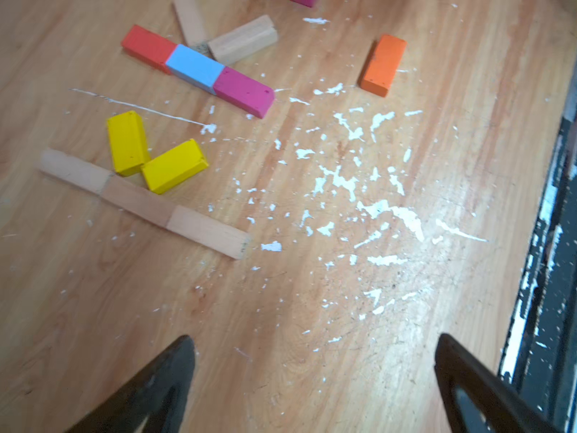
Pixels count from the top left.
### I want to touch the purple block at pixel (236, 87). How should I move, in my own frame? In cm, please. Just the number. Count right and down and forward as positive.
[-8.3, -7.9, 22.4]

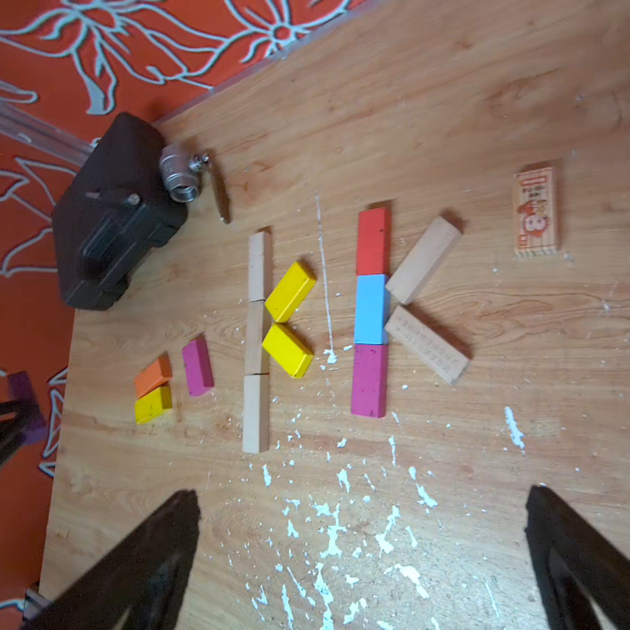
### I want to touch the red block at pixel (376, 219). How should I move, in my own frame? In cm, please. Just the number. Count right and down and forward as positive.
[0.9, -0.7, 27.6]

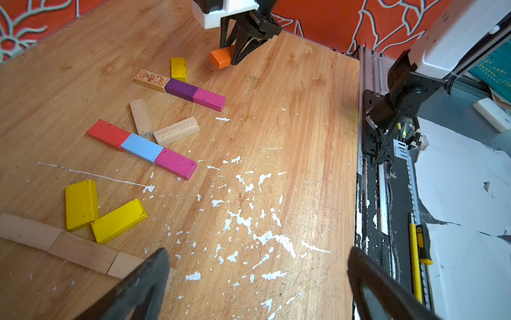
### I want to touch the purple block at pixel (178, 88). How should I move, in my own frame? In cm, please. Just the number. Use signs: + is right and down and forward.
[-16.4, -3.5, 32.3]

